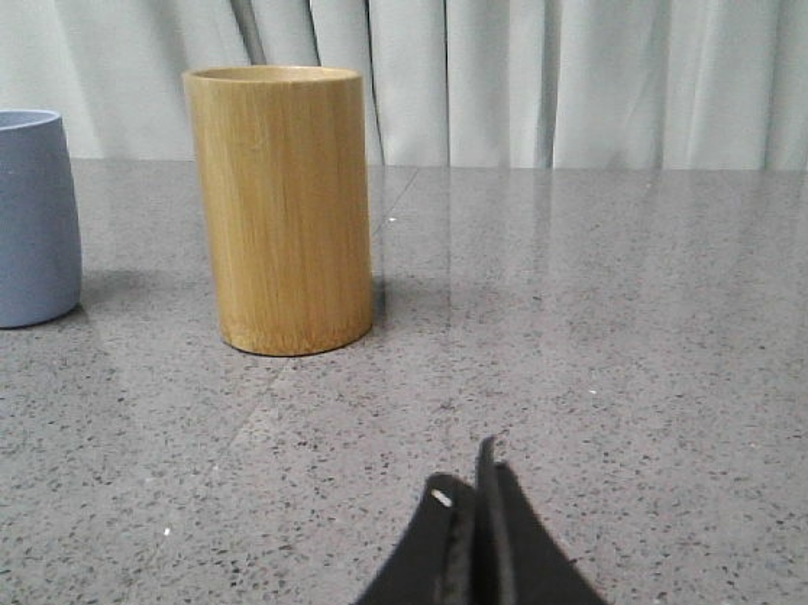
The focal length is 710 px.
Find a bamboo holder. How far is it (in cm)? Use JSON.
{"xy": [278, 130], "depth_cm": 31.0}
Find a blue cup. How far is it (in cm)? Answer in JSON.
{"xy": [39, 238], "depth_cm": 37.1}
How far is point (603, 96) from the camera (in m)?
0.710
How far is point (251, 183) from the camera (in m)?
0.319
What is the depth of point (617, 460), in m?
0.276
